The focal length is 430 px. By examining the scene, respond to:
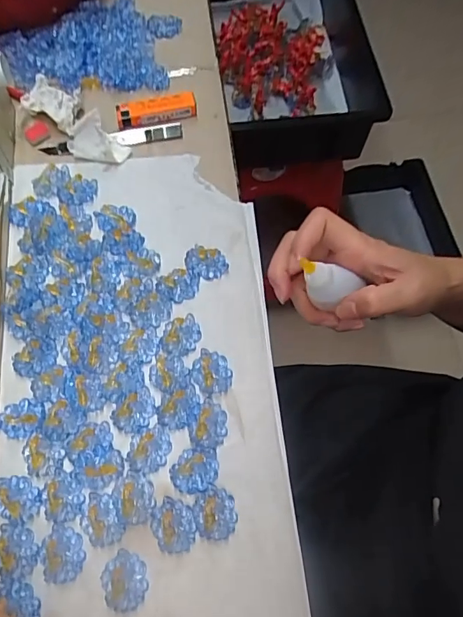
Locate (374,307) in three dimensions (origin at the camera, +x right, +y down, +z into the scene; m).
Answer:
(0.087, 0.003, 0.281)

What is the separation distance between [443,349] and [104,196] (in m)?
0.390

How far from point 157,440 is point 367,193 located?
1.281 meters

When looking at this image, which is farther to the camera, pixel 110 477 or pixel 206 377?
pixel 206 377

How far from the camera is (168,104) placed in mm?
487

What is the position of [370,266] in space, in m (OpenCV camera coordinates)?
(0.087, -0.022, 0.295)

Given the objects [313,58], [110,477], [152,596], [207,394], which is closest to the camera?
[152,596]

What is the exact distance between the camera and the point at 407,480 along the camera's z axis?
361 mm

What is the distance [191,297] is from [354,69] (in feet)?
2.252

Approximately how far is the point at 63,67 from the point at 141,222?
0.685ft

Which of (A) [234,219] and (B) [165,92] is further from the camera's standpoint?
(B) [165,92]

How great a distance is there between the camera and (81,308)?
1.207 ft

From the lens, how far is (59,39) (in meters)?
0.513

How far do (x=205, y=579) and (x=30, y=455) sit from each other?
6.11 inches

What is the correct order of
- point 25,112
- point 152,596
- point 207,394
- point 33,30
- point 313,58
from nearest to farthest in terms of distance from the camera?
point 152,596
point 207,394
point 25,112
point 33,30
point 313,58

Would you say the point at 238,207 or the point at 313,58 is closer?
the point at 238,207

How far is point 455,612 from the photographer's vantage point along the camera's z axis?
0.290m

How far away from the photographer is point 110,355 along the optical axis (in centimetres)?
34.7

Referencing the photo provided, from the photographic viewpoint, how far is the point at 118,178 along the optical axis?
44.7 centimetres

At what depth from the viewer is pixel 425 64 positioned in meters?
1.623

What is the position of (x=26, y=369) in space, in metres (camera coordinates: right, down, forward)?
(-0.166, 0.051, 0.336)

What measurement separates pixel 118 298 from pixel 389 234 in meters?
1.289

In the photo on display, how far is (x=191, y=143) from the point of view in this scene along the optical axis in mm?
473
